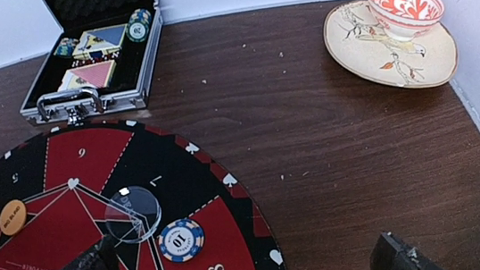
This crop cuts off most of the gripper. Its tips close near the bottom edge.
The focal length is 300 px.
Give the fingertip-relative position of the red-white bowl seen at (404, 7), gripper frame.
The move is 9.7 inches right, 1.9 inches up and 14.5 inches forward.

